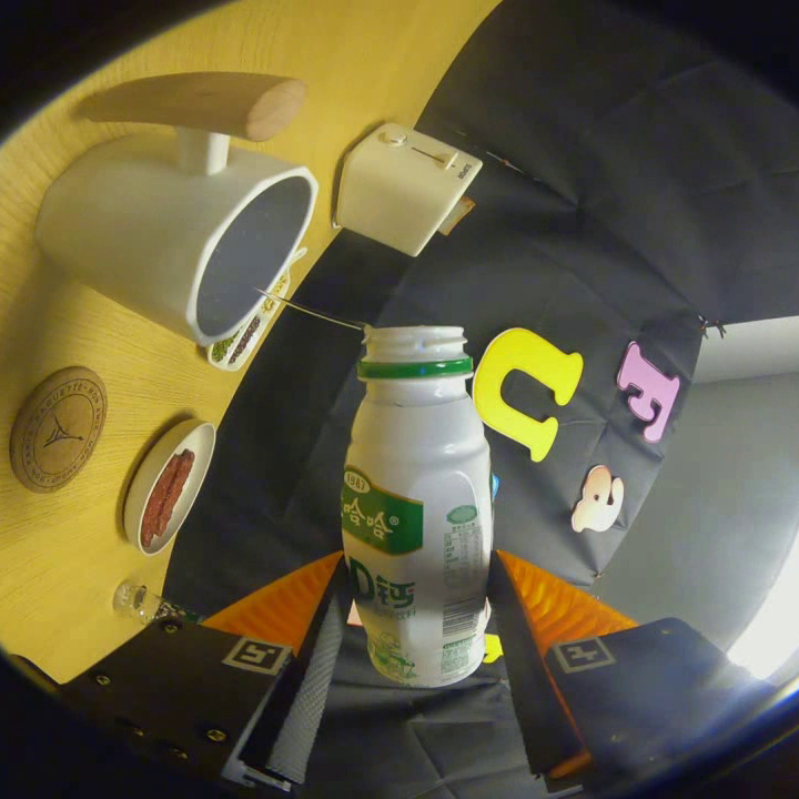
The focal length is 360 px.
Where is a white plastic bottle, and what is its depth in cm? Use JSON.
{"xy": [416, 498], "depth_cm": 10.1}
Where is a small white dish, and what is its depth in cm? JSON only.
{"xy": [167, 498], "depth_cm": 37.1}
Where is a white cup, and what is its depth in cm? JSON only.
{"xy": [178, 240], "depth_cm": 7.1}
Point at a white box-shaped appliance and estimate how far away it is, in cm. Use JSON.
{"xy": [403, 189], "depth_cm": 40.9}
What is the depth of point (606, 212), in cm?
91.3
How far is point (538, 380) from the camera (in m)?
0.970
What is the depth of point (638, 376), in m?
1.116
